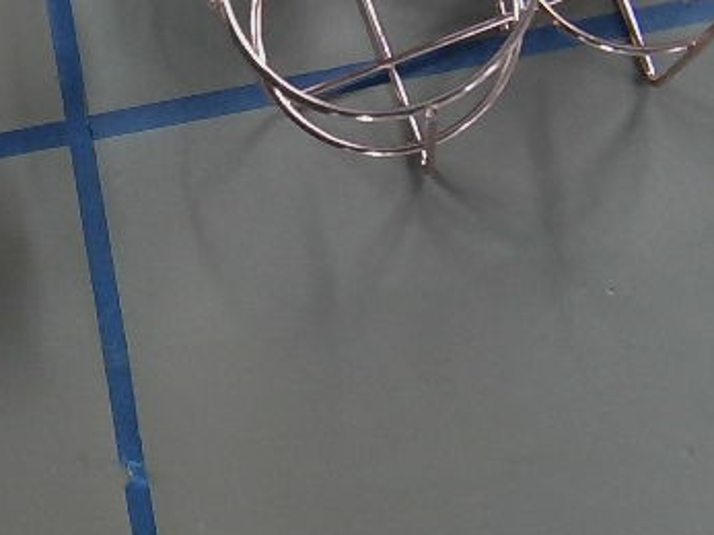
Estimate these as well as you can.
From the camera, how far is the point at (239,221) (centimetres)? 37.0 centimetres
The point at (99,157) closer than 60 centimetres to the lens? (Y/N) Y
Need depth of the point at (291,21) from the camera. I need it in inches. 14.7 inches
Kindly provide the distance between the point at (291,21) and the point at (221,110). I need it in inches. 1.7 inches
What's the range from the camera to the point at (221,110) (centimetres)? 37.3 centimetres
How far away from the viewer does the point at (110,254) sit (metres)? 0.373 metres
